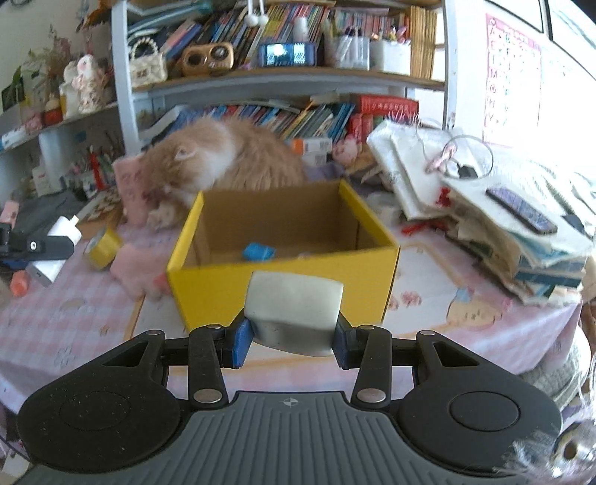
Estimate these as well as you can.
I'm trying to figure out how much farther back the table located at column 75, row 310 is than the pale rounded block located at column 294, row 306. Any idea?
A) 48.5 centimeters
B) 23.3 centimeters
B)
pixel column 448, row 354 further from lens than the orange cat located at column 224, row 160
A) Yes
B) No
B)
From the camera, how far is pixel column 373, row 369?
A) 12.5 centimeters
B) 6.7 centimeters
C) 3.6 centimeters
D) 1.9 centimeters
B)
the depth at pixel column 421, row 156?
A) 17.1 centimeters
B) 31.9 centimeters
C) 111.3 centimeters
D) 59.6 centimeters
D)
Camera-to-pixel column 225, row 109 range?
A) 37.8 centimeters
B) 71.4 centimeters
B)
